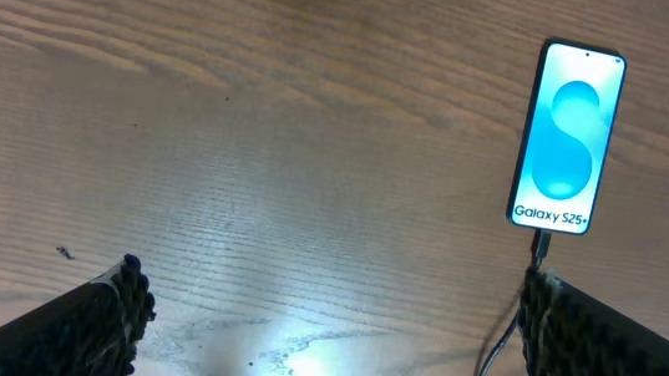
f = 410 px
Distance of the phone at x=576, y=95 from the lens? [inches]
13.3 inches
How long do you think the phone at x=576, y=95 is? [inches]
6.2 inches
